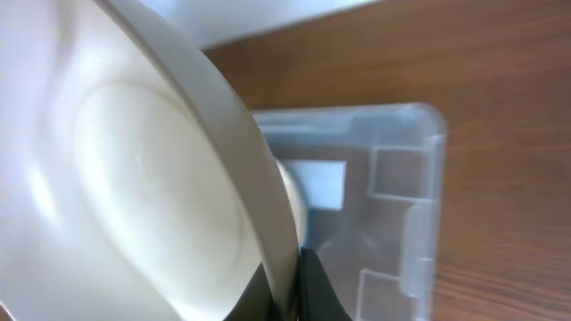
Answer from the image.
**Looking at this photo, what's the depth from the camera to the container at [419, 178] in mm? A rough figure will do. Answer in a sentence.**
The camera sees the container at [419, 178] at a depth of 380 mm.

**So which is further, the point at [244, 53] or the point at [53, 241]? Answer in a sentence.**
Comparing the point at [53, 241] and the point at [244, 53], the more distant object is the point at [244, 53].

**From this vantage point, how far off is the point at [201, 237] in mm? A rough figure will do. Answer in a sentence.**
In this image, the depth of the point at [201, 237] is roughly 132 mm.

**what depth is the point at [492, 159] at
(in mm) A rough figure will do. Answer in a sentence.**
The z-distance from the camera to the point at [492, 159] is 344 mm.

